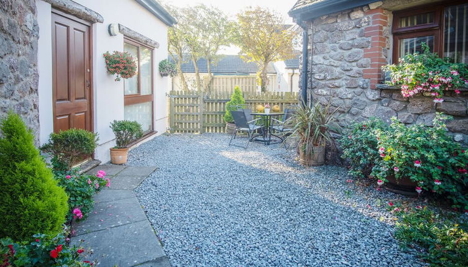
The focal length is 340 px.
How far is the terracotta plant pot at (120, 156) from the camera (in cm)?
565.6
